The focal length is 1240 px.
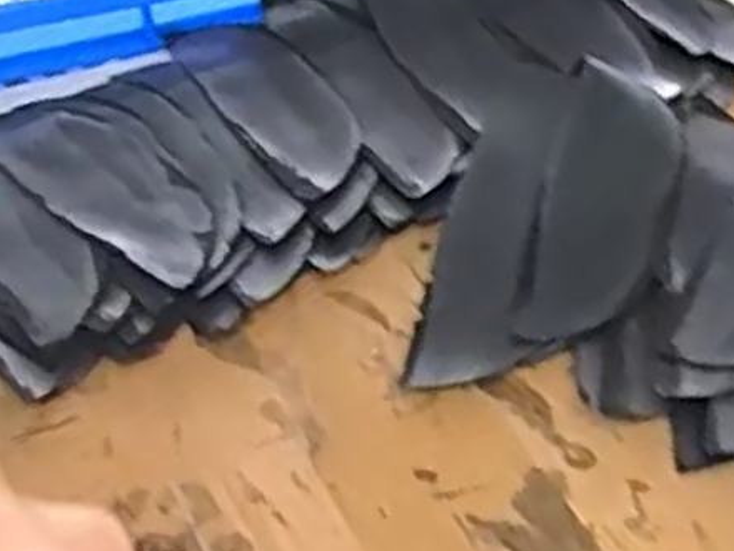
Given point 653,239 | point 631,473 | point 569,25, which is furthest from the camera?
point 569,25

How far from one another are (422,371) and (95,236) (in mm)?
134

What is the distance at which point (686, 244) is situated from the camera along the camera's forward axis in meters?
0.438

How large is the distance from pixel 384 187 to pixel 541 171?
59 mm

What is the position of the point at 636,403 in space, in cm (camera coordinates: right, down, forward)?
(8.3, 3.9, 39.9)

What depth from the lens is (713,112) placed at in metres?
0.492

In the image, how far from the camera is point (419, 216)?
18.12 inches

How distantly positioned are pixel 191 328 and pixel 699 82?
23.1cm

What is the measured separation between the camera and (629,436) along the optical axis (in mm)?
392

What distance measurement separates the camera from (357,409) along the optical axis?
0.405 m

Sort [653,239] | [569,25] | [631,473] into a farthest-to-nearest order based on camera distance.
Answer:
[569,25]
[653,239]
[631,473]

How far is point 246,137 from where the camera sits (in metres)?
0.490

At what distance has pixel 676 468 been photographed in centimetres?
38.5

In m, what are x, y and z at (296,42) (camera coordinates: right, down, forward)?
(-0.032, -0.103, 0.536)

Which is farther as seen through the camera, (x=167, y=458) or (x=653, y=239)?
(x=653, y=239)

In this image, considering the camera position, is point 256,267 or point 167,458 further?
point 256,267

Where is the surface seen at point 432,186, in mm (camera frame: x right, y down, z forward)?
(24, -34, 468)

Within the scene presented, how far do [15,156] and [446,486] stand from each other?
22.4cm

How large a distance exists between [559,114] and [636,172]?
0.124ft

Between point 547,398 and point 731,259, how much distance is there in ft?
0.286

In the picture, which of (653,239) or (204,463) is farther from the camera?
(653,239)

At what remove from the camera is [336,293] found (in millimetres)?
440

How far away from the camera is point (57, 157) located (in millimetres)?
492
